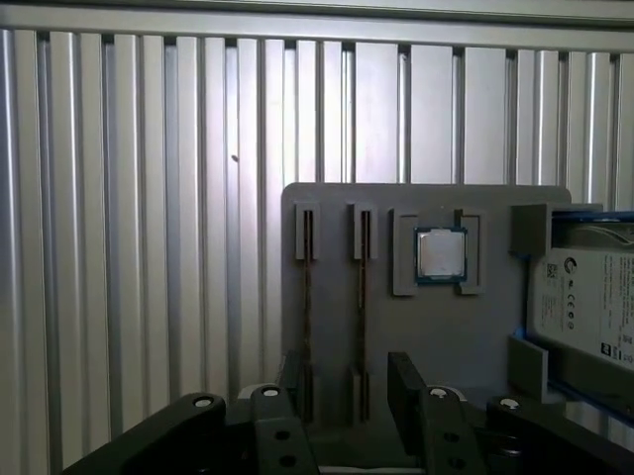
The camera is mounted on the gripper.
Report the depth value at the square silver processor at (440, 255). [inches]
Measured from the camera, the square silver processor at (440, 255) is 10.2 inches away.

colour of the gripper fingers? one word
Black

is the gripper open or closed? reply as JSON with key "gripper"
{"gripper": "open"}

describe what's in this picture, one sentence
A wrist camera view past black gripper fingers shows a grey fixture on a ribbed metal surface, holding a square processor, two thin upright boards in slots and a hard drive at the right edge.

